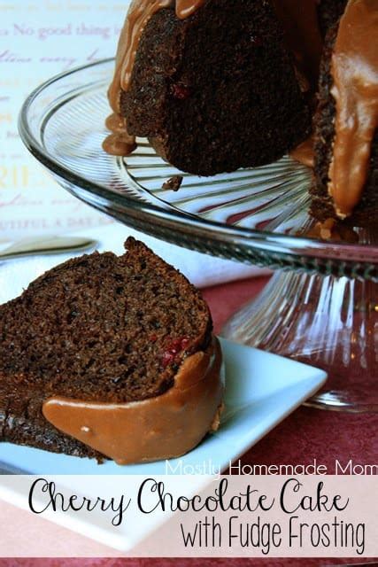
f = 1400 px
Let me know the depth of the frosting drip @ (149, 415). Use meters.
approximately 0.617m

